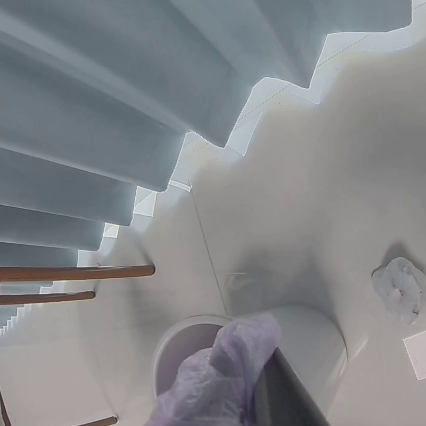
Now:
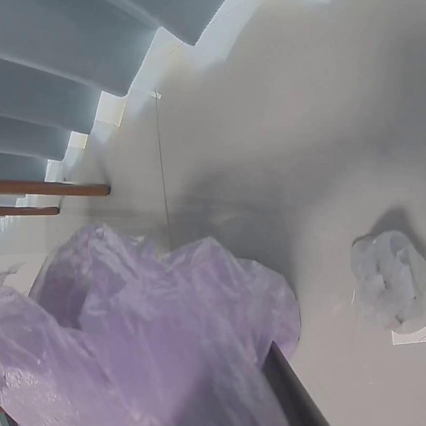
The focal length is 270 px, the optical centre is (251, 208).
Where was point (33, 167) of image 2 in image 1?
[68, 257]
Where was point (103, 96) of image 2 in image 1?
[140, 191]
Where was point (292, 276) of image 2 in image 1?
[331, 309]
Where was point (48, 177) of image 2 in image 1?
[78, 265]
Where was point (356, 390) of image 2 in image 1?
[400, 383]
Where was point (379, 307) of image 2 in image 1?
[400, 310]
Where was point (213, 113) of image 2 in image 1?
[246, 198]
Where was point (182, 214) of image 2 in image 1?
[231, 280]
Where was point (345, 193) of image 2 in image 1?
[358, 240]
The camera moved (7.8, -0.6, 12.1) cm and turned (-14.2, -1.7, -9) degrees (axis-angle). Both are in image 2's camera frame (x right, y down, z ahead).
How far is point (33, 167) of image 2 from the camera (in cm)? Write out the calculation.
Match in image 1: (68, 257)
Lens distortion: too large to triangulate
Estimated depth ≈ 73.2 cm
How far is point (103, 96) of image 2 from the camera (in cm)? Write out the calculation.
Match in image 1: (140, 191)
Lens distortion: too large to triangulate
Estimated depth ≈ 60.2 cm
